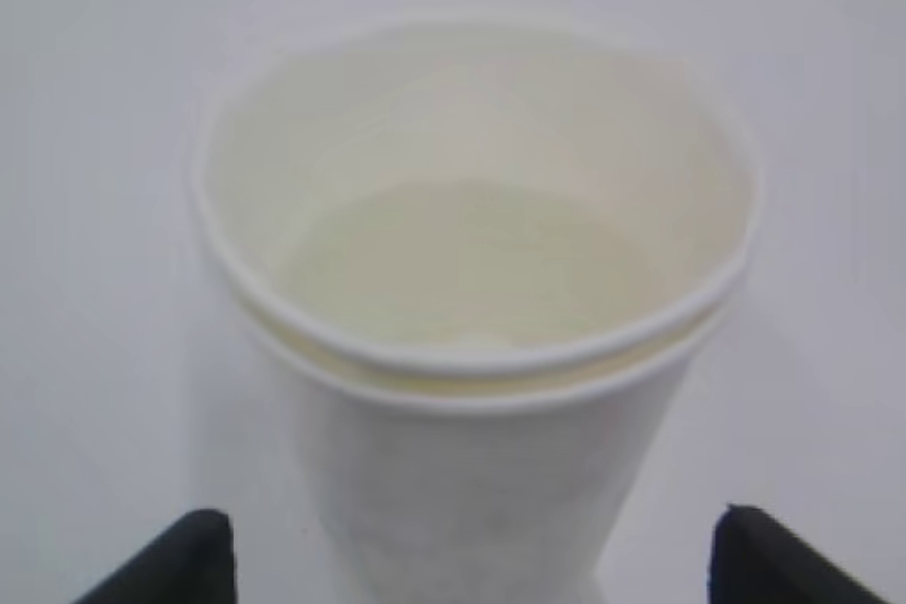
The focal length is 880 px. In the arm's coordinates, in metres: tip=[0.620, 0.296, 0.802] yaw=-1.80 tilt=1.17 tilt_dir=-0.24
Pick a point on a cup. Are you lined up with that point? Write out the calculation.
Cup: pixel (473, 324)
Going straight down, the gripper lands at: (475, 574)
Error right in the picture ~ 0.000 m
Error up in the picture ~ 0.060 m
Picture right, in the arm's axes = (cos(yaw), sin(yaw)) = (cos(-1.80), sin(-1.80)) = (-0.227, -0.974)
Picture up, in the arm's axes = (-sin(yaw), cos(yaw)) = (0.974, -0.227)
Move = error right * picture right + error up * picture up = 0.000 * (-0.227, -0.974) + 0.060 * (0.974, -0.227) = (0.058, -0.014) m
Target = tip + move = (0.620, 0.296) + (0.058, -0.014) = (0.678, 0.282) m
Length of the move = sqrt(0.058**2 + (-0.014)**2) = 0.060 m
Lined up (within 0.02 m)? 0.060 >= 0.02, so no
